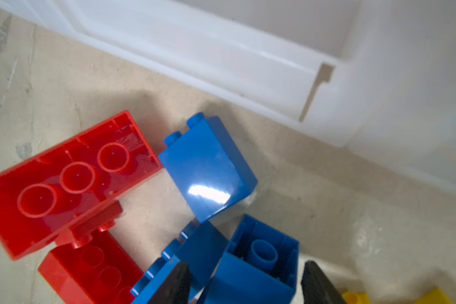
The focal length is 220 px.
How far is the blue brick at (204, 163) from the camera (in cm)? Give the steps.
True size ≈ 3.8 cm
Endpoints: (185, 133), (231, 205)
Size in the image = √((231 − 185)² + (205 − 133)²) = 85 px
Distance = focal length × true size / size in the image = 220 × 3.8 / 85 = 9.8 cm
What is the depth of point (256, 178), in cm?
11.4
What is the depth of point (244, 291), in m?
0.093
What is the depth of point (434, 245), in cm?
9.9
